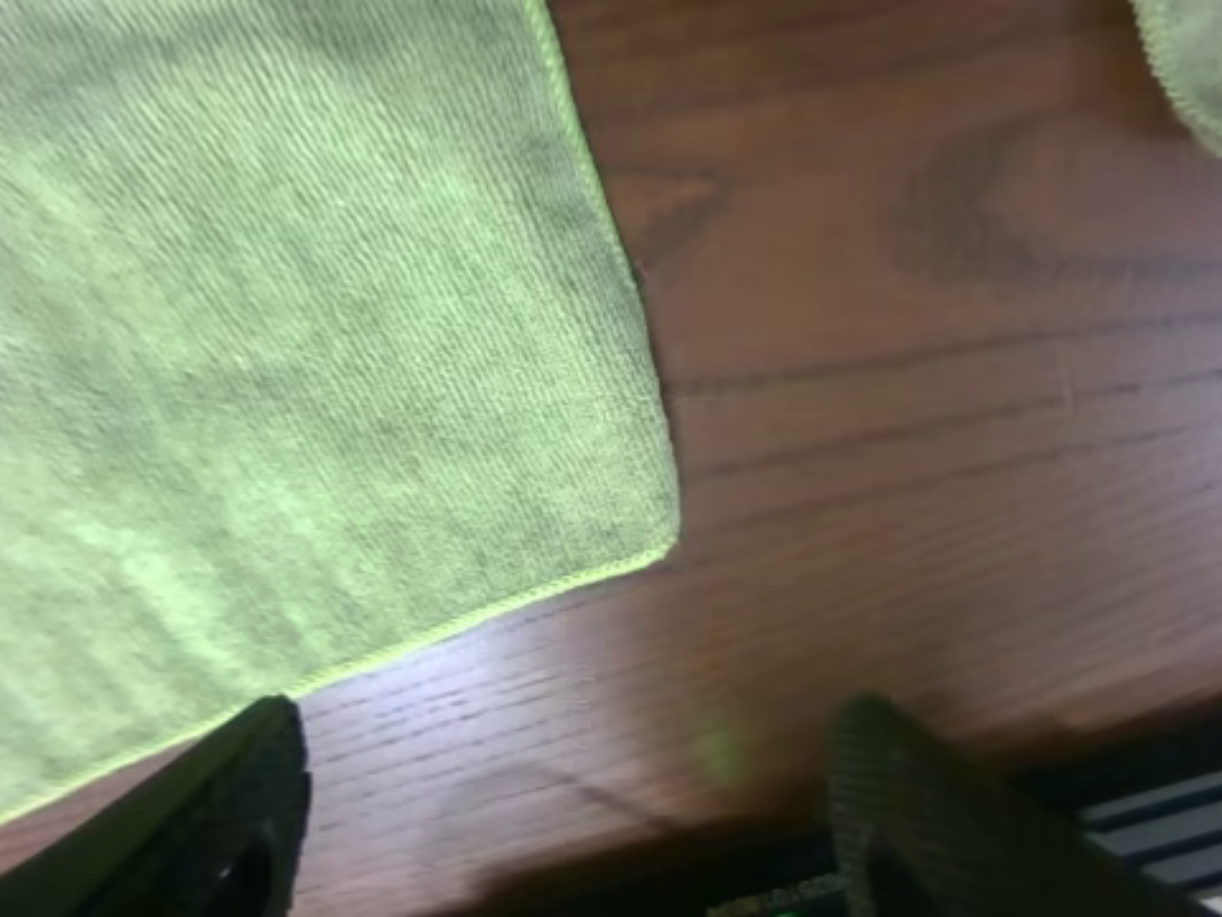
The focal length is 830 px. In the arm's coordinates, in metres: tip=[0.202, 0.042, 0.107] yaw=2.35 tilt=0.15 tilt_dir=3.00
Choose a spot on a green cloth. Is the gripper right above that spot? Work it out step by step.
Green cloth: pixel (204, 403)
Spot straight below the gripper: (500, 432)
Error right in the picture ≈ -0.072 m
Error up in the picture ≈ 0.009 m
Picture right, in the arm's axes = (cos(yaw), sin(yaw)) = (cos(2.35), sin(2.35)) = (-0.703, 0.711)
Picture up, in the arm's axes = (-sin(yaw), cos(yaw)) = (-0.711, -0.703)
Move = error right × picture right + error up × picture up = -0.072 × (-0.703, 0.711) + 0.009 × (-0.711, -0.703) = (0.044, -0.058) m
Target = tip + move = (0.202, 0.042) + (0.044, -0.058) = (0.246, -0.016) m
Length of the move = √(0.044² + (-0.058)²) = 0.073 m
Lined up (within 0.02 m)? 0.073 ≥ 0.02, so no
